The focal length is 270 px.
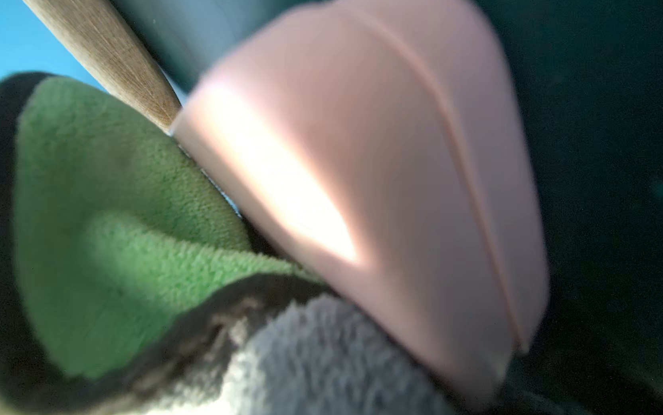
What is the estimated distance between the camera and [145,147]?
0.246 ft

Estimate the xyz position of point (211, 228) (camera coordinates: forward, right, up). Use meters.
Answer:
(0.074, -0.034, -0.005)

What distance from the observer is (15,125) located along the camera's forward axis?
0.059 m

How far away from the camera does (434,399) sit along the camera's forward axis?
66mm

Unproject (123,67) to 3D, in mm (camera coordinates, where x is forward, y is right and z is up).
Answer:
(173, -139, 87)

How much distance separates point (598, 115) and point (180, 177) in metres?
0.091

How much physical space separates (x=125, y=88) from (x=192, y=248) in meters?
0.178

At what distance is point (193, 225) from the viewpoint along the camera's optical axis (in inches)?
2.90

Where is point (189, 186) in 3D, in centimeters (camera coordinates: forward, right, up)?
(7.6, -4.1, 0.6)

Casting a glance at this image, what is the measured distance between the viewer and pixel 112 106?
7.3cm

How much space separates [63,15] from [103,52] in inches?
0.87

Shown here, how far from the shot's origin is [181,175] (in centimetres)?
7.7

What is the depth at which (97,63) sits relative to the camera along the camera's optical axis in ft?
0.547

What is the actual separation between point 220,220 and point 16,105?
5.2 cm

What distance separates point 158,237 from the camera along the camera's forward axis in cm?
6.9

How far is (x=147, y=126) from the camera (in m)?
0.078
